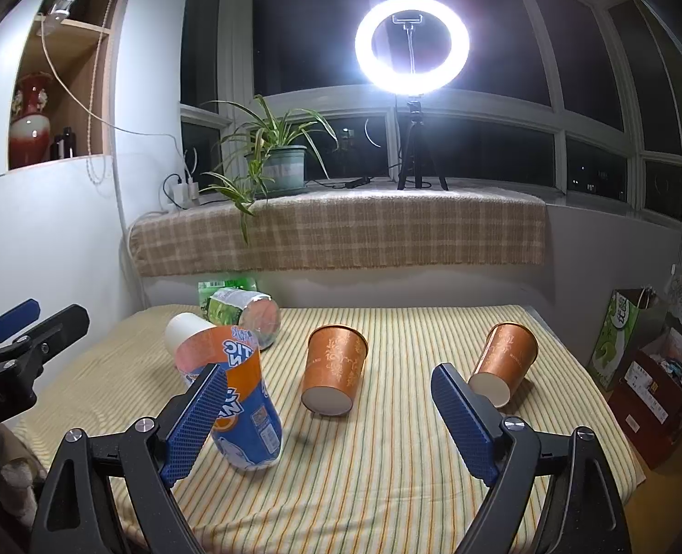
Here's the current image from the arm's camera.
Q1. Does the orange-and-blue soda can at 239,406 sit beyond the 9 inches mark from the camera? Answer yes or no.
A1. no

Q2. How far is the copper-orange paper cup at 334,369 from me, looking through this camera?
A2. approximately 10.5 inches

Q3. In this image, is the spot at 367,229 over 50 inches away from the camera? Answer yes or no.
A3. no

Q4. The spot at 150,259 is how far from the camera?
A4. approximately 22.2 inches

Q5. Work out whether the spot at 117,160 or the spot at 423,493 is the more distant one.
A5. the spot at 117,160

Q6. Distance, the orange-and-blue soda can at 239,406 to the copper-orange paper cup at 334,369?
A6. approximately 4.4 inches

Q7. Camera-to-spot at 394,340 range?
A7. approximately 15.9 inches

